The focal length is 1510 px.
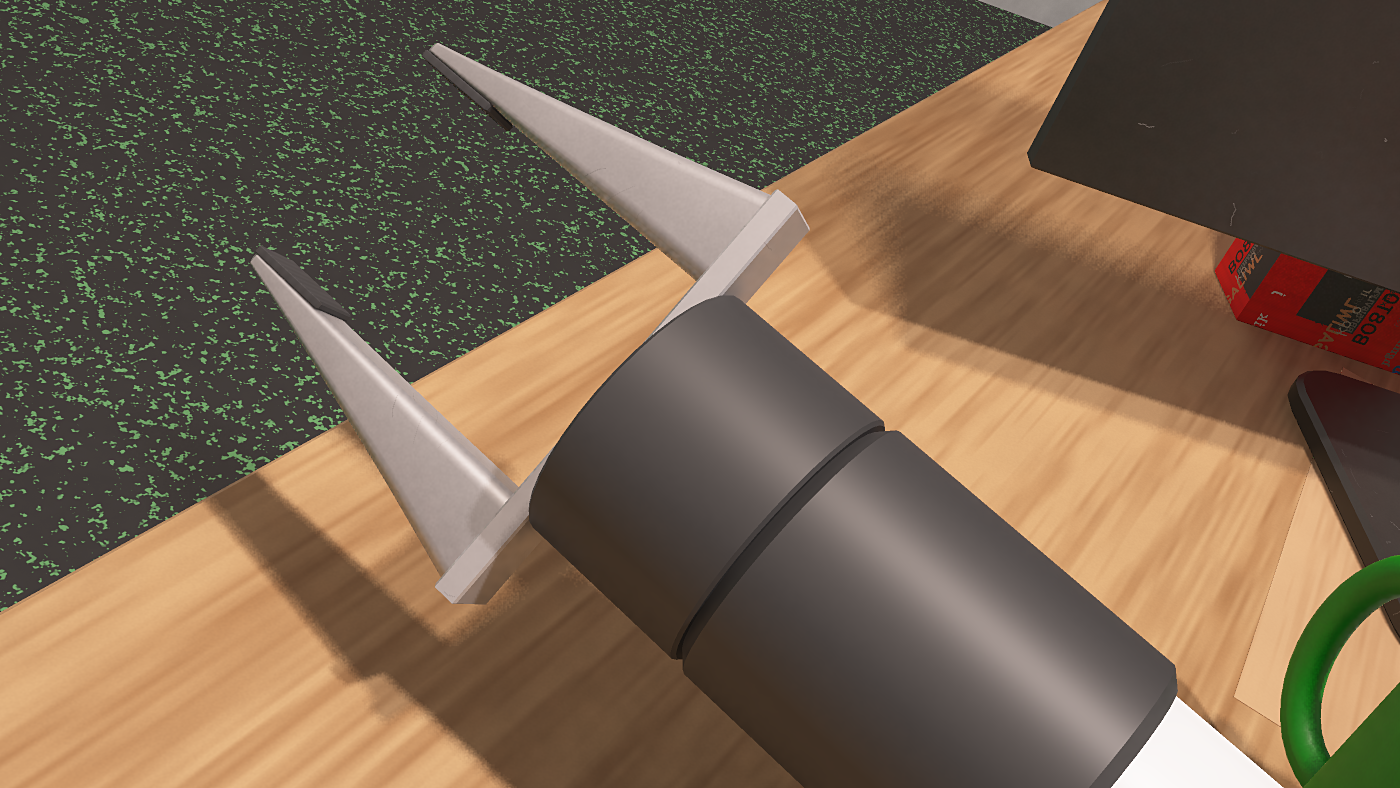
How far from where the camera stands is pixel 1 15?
6.890 ft

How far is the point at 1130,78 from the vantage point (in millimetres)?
441

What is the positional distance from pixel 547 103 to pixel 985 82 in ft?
1.581

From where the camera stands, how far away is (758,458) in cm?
27.1

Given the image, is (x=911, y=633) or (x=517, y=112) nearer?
(x=911, y=633)

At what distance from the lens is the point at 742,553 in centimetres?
27.0

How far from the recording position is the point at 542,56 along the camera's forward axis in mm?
2575

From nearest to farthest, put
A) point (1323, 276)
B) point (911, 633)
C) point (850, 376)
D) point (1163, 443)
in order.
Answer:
point (911, 633) → point (850, 376) → point (1163, 443) → point (1323, 276)

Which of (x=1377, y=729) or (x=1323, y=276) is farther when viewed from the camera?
(x=1323, y=276)

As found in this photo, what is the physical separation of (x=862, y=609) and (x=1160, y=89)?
0.806ft

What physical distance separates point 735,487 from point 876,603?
0.106 ft

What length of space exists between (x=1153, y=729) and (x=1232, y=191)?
0.250 meters

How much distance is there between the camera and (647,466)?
274 millimetres

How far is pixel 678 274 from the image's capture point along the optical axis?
513 mm

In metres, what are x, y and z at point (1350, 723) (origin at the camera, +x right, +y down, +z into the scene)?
(0.192, 0.097, 0.445)

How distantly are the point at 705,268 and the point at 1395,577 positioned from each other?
191 mm

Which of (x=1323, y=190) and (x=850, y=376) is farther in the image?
(x=850, y=376)

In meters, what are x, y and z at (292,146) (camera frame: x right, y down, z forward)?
(-0.564, -0.343, 2.093)

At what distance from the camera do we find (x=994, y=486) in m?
0.479

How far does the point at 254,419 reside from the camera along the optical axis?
1647mm

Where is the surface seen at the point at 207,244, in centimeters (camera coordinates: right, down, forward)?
(-60.5, -18.4, 185.8)

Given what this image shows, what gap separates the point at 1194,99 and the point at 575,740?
0.260 metres

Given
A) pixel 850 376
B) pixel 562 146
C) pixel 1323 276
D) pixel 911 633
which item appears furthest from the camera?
pixel 1323 276
